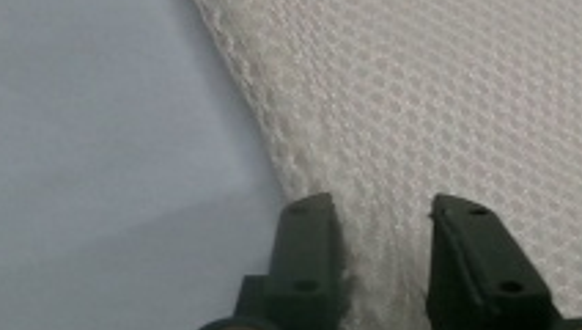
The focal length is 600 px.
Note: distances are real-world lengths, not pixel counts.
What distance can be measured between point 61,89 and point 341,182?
0.194ft

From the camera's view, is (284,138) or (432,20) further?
(432,20)

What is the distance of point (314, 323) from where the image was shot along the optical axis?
7.1cm

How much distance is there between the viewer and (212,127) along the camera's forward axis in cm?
11.0

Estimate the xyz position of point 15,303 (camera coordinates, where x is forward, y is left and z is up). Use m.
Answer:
(0.106, 0.048, -0.024)

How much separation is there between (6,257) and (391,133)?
0.248ft

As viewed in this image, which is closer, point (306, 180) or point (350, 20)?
point (306, 180)

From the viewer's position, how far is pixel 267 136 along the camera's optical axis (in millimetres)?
108

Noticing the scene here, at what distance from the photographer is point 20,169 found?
0.114 metres

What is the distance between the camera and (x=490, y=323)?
68 mm

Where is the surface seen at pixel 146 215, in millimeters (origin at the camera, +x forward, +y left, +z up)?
(116, 27, -10)

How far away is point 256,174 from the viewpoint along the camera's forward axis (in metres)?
0.108

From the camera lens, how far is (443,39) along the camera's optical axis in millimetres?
140

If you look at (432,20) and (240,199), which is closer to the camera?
(240,199)

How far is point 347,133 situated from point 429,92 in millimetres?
28

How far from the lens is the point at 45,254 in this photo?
0.110 m

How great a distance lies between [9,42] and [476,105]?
0.324ft

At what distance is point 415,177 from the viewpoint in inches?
4.63

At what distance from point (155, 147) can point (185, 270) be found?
2.6cm

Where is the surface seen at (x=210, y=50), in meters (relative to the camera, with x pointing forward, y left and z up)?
(0.116, 0.015, 0.021)

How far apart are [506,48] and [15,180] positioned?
114 mm
